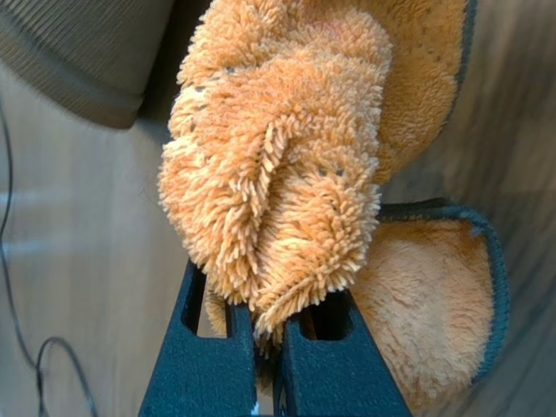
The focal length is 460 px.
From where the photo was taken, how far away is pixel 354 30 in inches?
3.92

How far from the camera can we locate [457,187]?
20.5cm

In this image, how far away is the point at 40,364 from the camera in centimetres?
77.1

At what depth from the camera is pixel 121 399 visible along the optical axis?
0.514 m

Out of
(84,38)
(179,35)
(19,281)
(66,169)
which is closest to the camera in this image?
(84,38)

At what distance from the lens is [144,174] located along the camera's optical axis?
40.6cm

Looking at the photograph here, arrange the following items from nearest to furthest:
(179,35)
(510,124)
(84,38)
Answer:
1. (510,124)
2. (84,38)
3. (179,35)

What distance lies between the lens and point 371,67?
10.0cm

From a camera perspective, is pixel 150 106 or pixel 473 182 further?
pixel 150 106

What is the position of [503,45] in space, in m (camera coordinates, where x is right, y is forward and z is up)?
(0.086, 0.188, 0.063)

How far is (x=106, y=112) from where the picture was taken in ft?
1.023

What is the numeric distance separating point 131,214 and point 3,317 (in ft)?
2.495

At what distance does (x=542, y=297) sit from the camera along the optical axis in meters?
0.192

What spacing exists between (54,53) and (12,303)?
2.683ft

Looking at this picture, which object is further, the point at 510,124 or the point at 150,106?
the point at 150,106

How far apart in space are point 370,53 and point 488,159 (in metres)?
0.117

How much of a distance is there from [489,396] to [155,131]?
0.299 meters

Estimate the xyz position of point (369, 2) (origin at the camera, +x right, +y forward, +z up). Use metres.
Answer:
(0.021, 0.109, 0.048)

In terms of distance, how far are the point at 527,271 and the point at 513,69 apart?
79 millimetres

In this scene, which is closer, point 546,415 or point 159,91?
point 546,415

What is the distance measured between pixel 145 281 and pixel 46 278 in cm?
34.8

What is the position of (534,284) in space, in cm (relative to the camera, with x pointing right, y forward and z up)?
(10.0, 19.3, -3.0)

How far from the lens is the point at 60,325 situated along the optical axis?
0.651 meters
